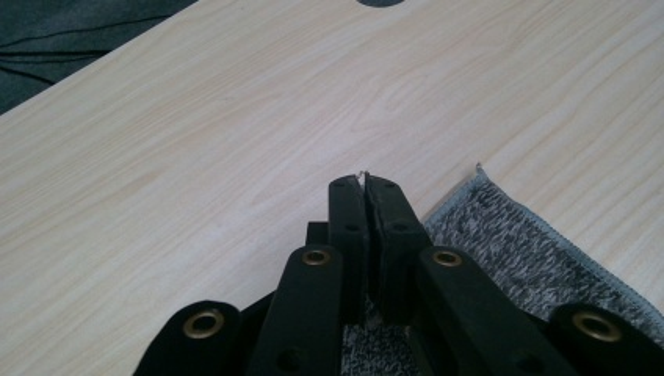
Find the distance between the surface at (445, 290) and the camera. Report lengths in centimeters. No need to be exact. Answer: 6
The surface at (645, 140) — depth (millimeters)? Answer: 190
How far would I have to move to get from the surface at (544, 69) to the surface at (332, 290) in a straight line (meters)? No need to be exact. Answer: 0.22
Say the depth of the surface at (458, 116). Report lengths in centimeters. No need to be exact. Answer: 21
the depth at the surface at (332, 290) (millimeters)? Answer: 64
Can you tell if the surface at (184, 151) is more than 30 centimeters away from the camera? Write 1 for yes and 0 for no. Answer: 0
